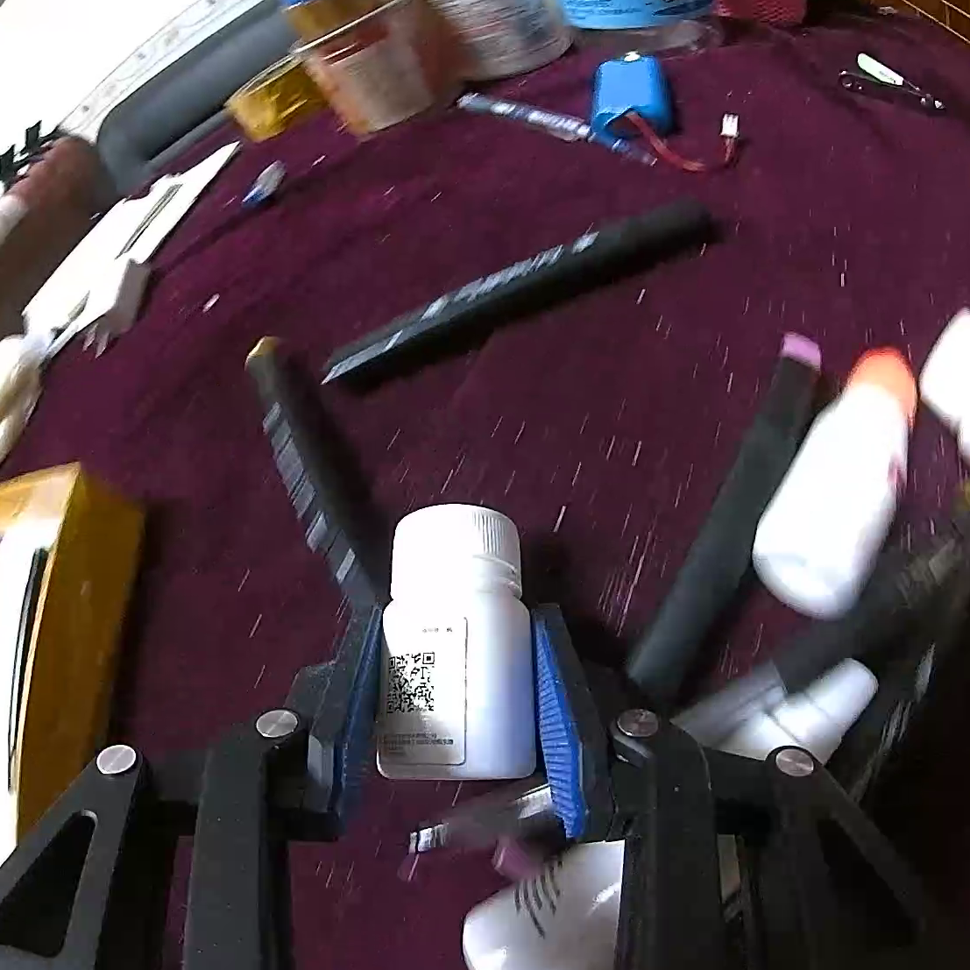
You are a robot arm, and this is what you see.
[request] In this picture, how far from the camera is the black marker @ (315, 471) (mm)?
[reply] 162 mm.
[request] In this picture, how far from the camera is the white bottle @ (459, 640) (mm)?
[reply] 105 mm.
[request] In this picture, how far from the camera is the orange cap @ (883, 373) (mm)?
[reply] 95 mm.
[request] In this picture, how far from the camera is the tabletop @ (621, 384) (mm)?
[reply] 146 mm.
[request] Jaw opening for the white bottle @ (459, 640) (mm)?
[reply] 31 mm.
